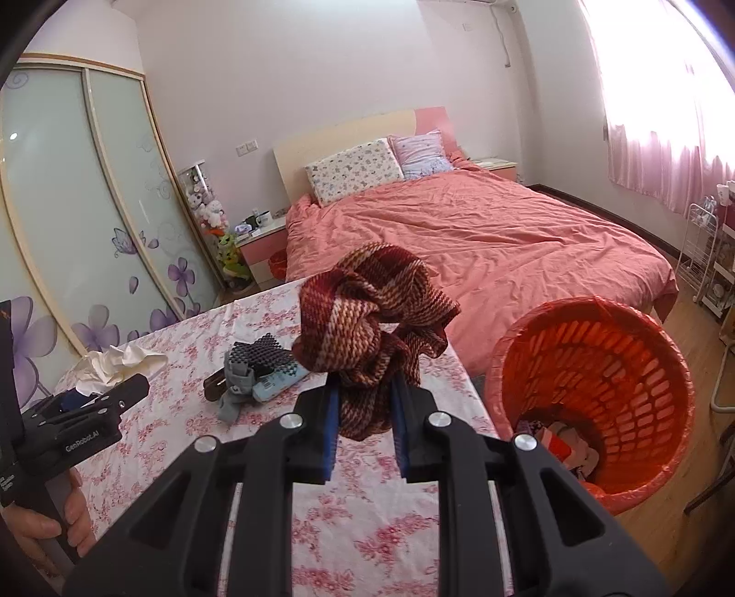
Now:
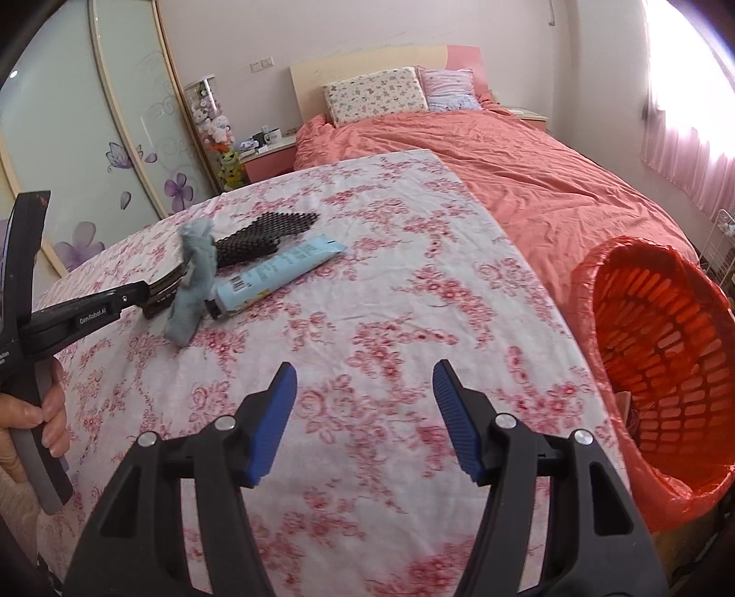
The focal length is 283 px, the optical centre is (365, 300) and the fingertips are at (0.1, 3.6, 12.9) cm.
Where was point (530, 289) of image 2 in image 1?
[450, 370]
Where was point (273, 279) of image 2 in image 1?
[288, 380]
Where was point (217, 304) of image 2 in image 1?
[254, 396]
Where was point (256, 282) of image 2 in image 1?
[278, 382]
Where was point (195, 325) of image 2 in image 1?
[238, 411]
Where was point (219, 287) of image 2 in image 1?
[254, 387]
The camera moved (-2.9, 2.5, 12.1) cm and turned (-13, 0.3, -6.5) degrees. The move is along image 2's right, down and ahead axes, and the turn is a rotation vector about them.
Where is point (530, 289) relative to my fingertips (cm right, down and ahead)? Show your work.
Match in image 1: (450, 370)
Lens distortion: too large to triangulate
Depth ≈ 16.7 cm
Right of the camera ≈ 11.1 cm
Down from the camera ≈ -0.7 cm
Offset = (right, down, depth) - fingertips = (11.1, -0.7, 16.7) - (0.1, 3.6, 12.9) = (11.0, -4.3, 3.8) cm
Between the fingers? no
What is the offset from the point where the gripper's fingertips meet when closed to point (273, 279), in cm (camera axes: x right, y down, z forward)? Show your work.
Match in image 1: (288, 380)
Lens distortion: too large to triangulate
Depth ≈ 19.6 cm
Right of the camera ≈ -6.7 cm
Down from the camera ≈ -1.5 cm
Offset = (right, down, depth) - fingertips = (-6.7, -1.5, 19.6) - (0.1, 3.6, 12.9) = (-6.8, -5.1, 6.7) cm
Between the fingers? no
